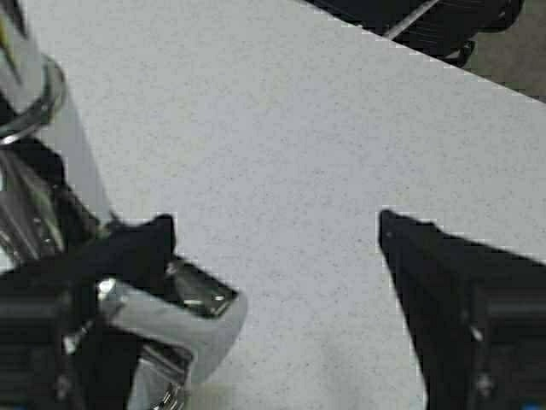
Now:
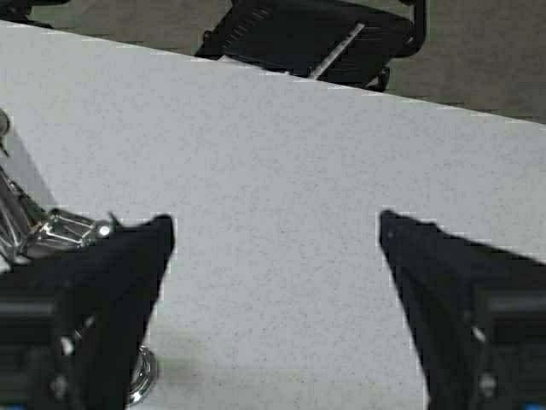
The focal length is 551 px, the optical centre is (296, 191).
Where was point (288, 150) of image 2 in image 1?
[373, 138]
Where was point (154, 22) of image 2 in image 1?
out of view
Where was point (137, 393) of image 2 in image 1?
out of view
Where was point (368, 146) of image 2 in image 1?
[471, 151]
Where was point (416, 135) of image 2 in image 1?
[530, 148]
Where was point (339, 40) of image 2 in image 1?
out of view
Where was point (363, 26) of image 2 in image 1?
out of view
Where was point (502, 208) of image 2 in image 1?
out of view
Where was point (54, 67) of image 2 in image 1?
out of view
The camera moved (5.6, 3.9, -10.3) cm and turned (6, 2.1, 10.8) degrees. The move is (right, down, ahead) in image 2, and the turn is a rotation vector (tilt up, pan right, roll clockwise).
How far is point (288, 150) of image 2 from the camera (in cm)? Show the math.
Same point in image 1: (373, 138)
Lens distortion: small
With the camera's turn undone = (373, 138) rotated by (-6, -2.1, -10.8) degrees = (346, 184)
Parallax in x = 346 - 288 = 58 px
Pixels from centre = 346 - 296 = 50 px
Depth = (focal length * move right - pixels from centre * move ahead) / parallax = (551 * 5.6 - 50 * (-10.3)) / 58 = (3085.6 - (-515)) / 58 = 3600.6 / 58 = 62.1 cm
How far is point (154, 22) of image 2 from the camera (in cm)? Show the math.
Same point in image 1: out of view, so can't triangulate
Depth by eye: about 222.8 cm
